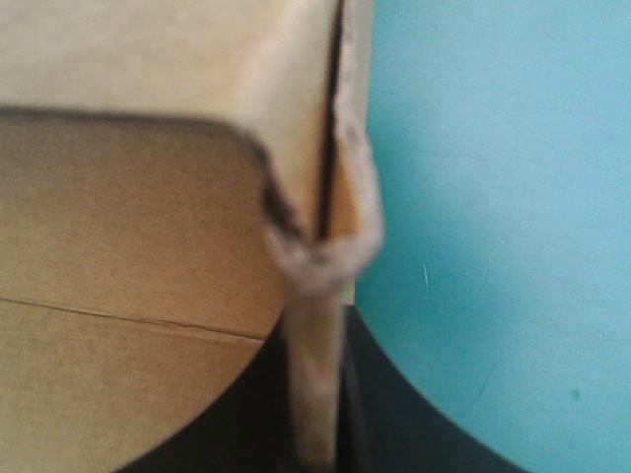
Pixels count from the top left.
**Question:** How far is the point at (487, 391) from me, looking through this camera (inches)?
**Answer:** 8.5

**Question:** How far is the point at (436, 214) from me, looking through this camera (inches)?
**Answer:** 8.7

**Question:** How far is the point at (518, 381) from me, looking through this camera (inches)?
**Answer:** 8.4

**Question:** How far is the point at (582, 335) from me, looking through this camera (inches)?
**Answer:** 8.1

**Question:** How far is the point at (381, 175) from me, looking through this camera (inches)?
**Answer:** 9.0

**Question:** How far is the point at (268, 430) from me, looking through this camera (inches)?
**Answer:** 2.7

